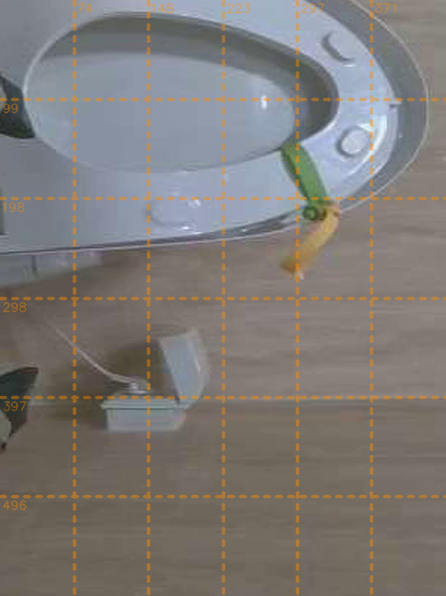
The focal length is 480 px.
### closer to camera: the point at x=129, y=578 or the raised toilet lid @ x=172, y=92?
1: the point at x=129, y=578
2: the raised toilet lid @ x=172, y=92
1: the point at x=129, y=578

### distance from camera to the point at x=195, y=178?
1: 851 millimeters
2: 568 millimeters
2: 568 millimeters

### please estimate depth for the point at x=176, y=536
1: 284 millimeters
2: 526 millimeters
2: 526 millimeters

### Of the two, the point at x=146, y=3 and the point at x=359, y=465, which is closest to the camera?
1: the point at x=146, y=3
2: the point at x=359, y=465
1: the point at x=146, y=3

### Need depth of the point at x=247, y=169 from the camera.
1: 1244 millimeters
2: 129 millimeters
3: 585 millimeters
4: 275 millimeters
3: 585 millimeters

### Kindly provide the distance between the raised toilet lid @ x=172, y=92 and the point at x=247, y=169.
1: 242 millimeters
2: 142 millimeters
2: 142 millimeters

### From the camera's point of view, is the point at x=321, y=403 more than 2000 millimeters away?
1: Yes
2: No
2: No

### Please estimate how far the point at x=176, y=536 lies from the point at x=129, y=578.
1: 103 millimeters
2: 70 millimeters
2: 70 millimeters

